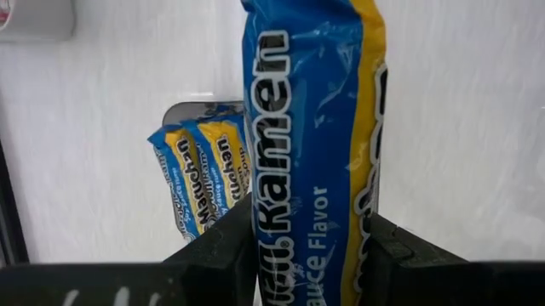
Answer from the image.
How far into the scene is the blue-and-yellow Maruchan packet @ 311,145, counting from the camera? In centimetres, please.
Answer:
6.2 cm, roughly.
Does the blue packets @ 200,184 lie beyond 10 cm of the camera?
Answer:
Yep.
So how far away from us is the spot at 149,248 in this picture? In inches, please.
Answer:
I'd say 15.1 in.
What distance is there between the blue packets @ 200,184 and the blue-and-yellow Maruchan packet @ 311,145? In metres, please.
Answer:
My estimate is 0.200 m.
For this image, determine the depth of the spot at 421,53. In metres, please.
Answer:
Looks like 0.300 m.
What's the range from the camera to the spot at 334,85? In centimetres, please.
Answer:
Maybe 5.9 cm.
